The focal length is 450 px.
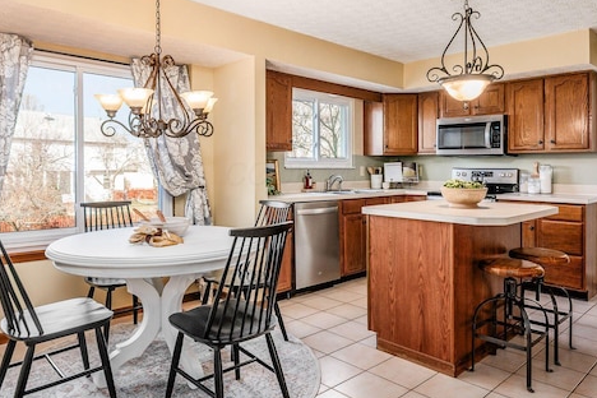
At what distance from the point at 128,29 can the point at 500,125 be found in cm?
383

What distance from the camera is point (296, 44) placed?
418cm

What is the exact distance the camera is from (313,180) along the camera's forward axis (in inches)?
207

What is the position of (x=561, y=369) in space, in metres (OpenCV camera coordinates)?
(1.58, 1.01, 2.74)

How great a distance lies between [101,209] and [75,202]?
0.24 meters

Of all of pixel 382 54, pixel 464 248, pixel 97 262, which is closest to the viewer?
pixel 97 262

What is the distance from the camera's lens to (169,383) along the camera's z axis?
2349 millimetres

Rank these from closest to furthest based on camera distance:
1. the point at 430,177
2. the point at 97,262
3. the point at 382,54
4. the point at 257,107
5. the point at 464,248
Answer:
the point at 97,262 → the point at 464,248 → the point at 257,107 → the point at 382,54 → the point at 430,177

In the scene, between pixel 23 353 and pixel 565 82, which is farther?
pixel 565 82

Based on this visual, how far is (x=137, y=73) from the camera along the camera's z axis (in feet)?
12.6

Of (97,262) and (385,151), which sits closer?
(97,262)

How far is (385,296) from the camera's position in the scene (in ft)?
9.91

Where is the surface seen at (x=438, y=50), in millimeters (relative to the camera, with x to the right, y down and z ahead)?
(1518, -1616, 4798)

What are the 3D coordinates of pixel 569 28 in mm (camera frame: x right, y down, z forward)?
(2474, -1554, 3998)

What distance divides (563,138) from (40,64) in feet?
15.7

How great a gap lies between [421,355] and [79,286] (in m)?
2.56

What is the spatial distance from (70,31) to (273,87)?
5.93 ft

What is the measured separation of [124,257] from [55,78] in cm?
207

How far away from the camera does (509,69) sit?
4.51 m

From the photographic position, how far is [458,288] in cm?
265

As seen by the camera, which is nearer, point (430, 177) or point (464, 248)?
point (464, 248)

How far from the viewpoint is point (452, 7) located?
348 centimetres

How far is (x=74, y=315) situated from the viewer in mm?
2346
